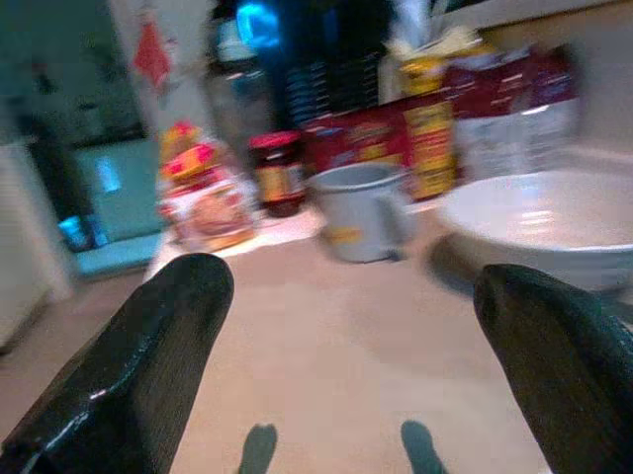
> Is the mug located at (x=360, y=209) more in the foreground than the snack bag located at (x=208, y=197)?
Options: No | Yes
Yes
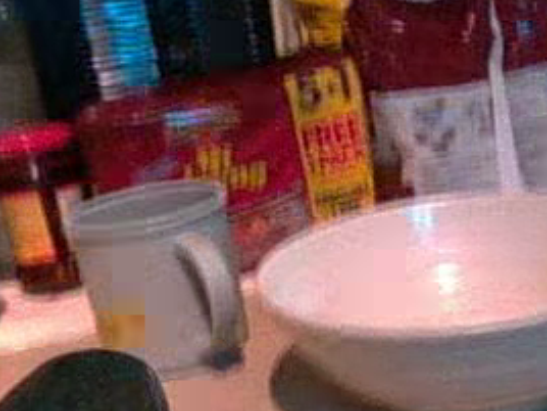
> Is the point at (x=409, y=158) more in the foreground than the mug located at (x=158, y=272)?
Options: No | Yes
No
